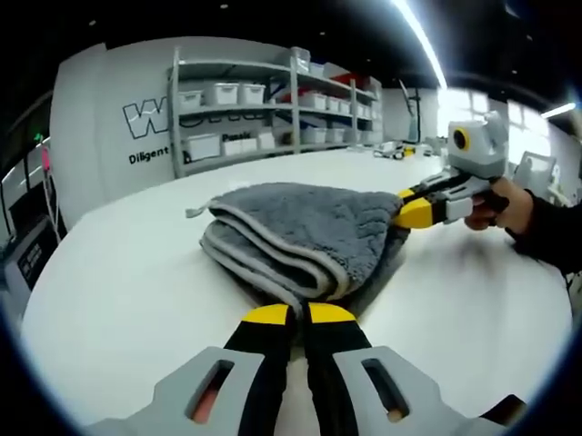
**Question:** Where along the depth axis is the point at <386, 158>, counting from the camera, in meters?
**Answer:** 0.966 meters.

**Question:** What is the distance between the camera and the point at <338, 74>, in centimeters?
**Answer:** 351.4 centimeters.

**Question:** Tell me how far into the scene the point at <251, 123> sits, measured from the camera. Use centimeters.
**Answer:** 254.6 centimeters.

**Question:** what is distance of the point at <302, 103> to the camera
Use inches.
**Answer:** 106.9 inches.

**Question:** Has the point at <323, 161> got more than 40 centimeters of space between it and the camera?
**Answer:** Yes.

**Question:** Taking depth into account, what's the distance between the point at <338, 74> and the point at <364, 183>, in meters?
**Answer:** 4.469 meters.

